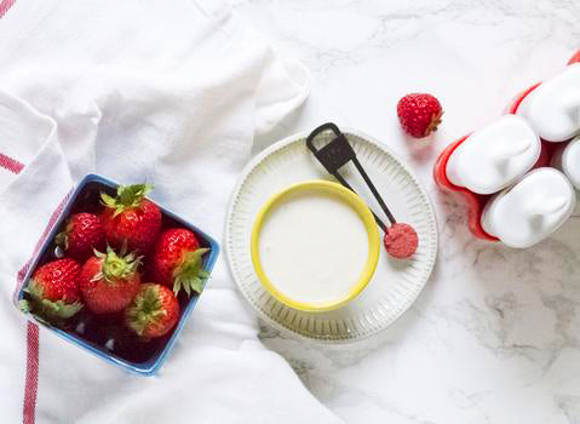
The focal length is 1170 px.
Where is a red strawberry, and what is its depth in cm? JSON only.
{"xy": [131, 218], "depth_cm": 78.4}
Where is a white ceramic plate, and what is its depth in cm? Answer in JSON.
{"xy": [388, 273], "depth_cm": 88.9}
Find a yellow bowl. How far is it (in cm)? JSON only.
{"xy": [361, 213], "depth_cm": 86.2}
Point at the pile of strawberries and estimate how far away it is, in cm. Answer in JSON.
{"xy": [119, 267], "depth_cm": 76.4}
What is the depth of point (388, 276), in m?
0.889
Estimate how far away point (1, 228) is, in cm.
82.9
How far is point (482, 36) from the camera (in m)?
0.914
